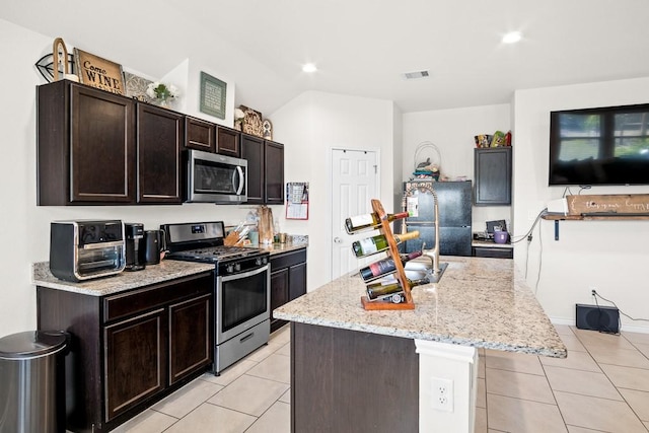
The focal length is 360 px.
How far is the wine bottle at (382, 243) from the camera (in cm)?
150.2
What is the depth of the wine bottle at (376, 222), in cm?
153.4
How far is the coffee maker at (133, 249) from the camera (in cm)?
259.2
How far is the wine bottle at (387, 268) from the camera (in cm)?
153.9
